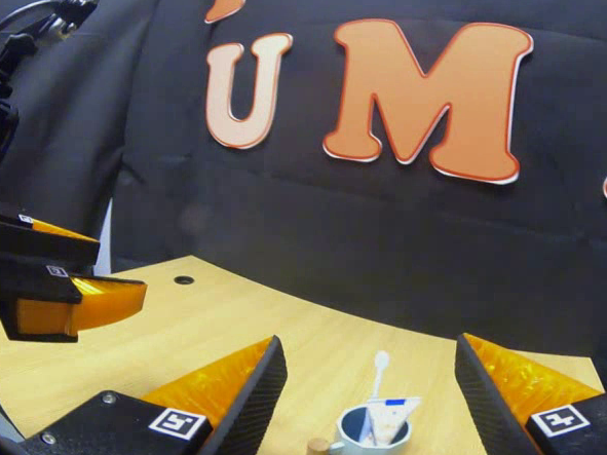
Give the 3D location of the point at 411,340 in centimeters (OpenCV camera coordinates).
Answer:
(20.9, 25.6, 61.5)

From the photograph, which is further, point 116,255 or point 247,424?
point 116,255

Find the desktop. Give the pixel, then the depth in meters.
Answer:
(219, 316), 0.714 meters

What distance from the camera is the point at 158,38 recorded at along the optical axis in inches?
32.45

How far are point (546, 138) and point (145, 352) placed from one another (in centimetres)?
81.7

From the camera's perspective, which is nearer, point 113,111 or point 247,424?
point 247,424

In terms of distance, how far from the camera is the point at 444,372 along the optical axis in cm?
49.7

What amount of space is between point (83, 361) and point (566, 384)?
689 mm

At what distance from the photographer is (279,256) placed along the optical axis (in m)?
0.78

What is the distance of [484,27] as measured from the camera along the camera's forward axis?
413 mm

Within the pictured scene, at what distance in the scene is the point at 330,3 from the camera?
0.56m

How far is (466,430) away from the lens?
1.117 ft

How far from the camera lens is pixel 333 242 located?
0.69 meters

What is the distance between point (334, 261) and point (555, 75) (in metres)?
0.58

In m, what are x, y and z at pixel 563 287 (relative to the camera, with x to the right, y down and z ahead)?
(0.430, 0.116, 0.438)

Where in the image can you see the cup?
[363,451]

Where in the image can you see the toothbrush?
[378, 383]

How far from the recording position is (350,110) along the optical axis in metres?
0.60

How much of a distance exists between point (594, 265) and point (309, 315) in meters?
0.58

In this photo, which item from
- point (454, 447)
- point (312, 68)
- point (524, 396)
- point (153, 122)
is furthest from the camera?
point (153, 122)
